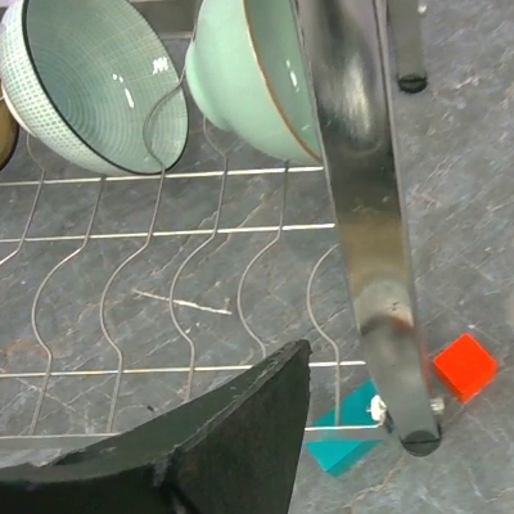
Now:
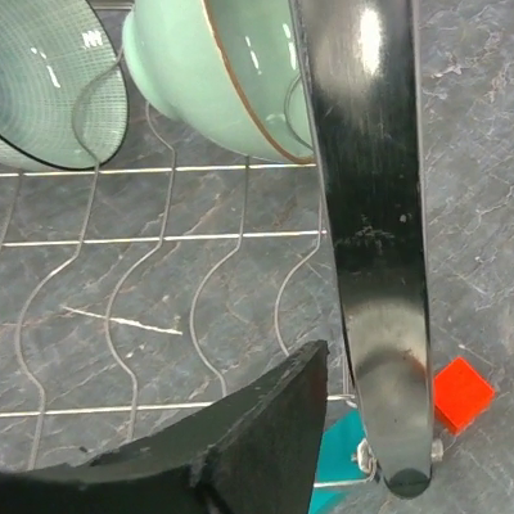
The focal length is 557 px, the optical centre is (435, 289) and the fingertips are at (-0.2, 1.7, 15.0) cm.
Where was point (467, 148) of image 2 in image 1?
[482, 151]
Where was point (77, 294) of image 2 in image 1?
[146, 280]
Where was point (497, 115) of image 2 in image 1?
[510, 121]
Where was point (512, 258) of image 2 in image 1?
out of view
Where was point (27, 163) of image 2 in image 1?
[109, 169]
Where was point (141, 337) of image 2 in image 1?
[198, 316]
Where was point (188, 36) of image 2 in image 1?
[237, 61]
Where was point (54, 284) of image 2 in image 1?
[127, 271]
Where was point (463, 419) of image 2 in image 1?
[469, 388]
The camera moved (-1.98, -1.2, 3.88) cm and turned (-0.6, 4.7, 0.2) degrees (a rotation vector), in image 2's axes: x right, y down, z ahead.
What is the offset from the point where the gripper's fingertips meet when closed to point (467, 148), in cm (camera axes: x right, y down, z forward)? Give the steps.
Same point in image 1: (482, 151)
Lens distortion: small
With the camera's turn undone = (482, 151) rotated by (0.6, -4.7, -0.2) degrees = (436, 145)
Disparity in x = 436 - 467 = -31 px
Pixels from centre = 436 - 435 = 1 px
Depth = (focal length * move right - pixels from centre * move ahead) / disparity = (557 * (-1.98) - 1 * 3.88) / (-31) = (-1102.86 - 3.88) / (-31) = -1106.74 / (-31) = 35.7 cm
Right of the camera = (x - centre x) * depth / focal length = (467 - 435) * 35.7 / 557 = 2.1 cm
Down from the camera = (y - centre y) * depth / focal length = (148 - 289) * 35.7 / 557 = -9.0 cm
Offset = (right, down, depth) - fingertips = (2.1, -9.0, 35.7) - (-0.2, 1.7, 15.0) = (2.3, -10.7, 20.7) cm
Between the fingers? no
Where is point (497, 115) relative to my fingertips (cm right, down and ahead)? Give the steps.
Same point in image 1: (510, 121)
Lens distortion: small
With the camera's turn undone = (510, 121) rotated by (0.6, -4.7, -0.2) degrees = (463, 116)
Disparity in x = 463 - 497 = -34 px
Pixels from centre = 463 - 435 = 28 px
Depth = (focal length * move right - pixels from centre * move ahead) / disparity = (557 * (-1.98) - 28 * 3.88) / (-34) = (-1102.86 - 108.64) / (-34) = -1211.5 / (-34) = 35.6 cm
Right of the camera = (x - centre x) * depth / focal length = (497 - 435) * 35.6 / 557 = 4.0 cm
Down from the camera = (y - centre y) * depth / focal length = (115 - 289) * 35.6 / 557 = -11.1 cm
Offset = (right, down, depth) - fingertips = (4.0, -11.1, 35.6) - (-0.2, 1.7, 15.0) = (4.2, -12.8, 20.6) cm
Between the fingers? no
